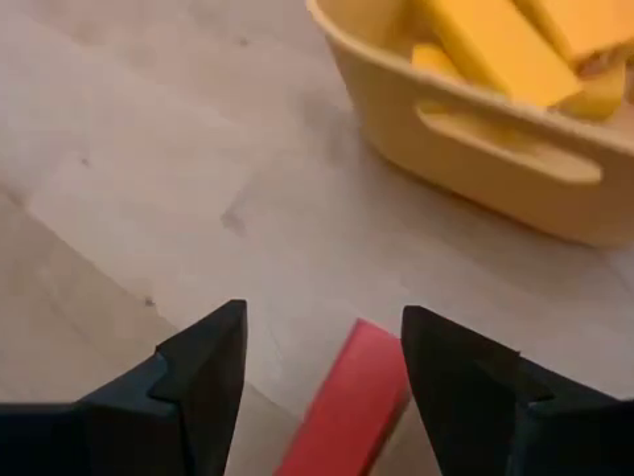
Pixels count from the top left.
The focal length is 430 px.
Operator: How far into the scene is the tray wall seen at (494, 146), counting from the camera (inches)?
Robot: 4.6
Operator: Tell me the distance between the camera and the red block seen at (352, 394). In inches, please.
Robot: 5.7
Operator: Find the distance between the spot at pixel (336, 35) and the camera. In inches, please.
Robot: 4.4
